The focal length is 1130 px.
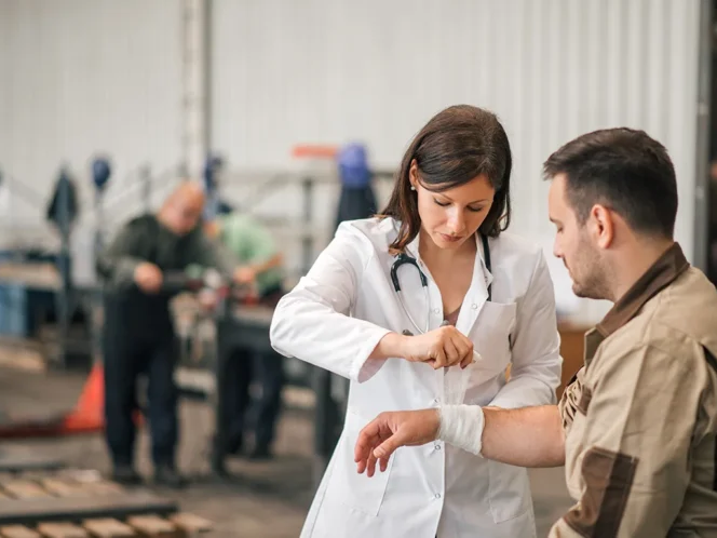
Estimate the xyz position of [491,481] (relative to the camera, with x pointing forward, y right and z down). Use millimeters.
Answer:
(2454, 291, 463)

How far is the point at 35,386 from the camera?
1227 cm

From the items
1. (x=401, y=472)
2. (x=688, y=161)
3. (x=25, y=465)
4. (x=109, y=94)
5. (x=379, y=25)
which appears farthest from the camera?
(x=109, y=94)

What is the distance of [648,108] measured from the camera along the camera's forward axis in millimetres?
8777

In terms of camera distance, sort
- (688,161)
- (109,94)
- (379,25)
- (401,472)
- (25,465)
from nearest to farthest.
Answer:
(401,472), (25,465), (688,161), (379,25), (109,94)

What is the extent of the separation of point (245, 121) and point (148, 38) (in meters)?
2.58

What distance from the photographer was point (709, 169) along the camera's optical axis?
12.5 ft

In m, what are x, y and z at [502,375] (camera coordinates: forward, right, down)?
(2.54, 0.33, 0.24)

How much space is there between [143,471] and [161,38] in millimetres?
7948

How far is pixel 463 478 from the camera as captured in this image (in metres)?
2.43

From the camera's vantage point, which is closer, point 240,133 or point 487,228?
point 487,228

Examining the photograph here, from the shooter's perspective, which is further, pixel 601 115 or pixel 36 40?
pixel 36 40

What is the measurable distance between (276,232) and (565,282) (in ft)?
11.7

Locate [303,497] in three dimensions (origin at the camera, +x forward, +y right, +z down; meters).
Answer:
(7.19, -0.35, 1.46)

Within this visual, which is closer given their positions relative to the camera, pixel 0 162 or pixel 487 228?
pixel 487 228

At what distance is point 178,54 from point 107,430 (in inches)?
299

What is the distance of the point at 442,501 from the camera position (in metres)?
2.40

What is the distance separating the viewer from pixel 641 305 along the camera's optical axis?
1799mm

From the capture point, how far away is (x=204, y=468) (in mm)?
8081

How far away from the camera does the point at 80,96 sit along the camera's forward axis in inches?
656

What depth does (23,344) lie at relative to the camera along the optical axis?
1420 centimetres

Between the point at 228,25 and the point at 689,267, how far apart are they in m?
12.0

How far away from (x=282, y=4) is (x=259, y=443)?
595 cm
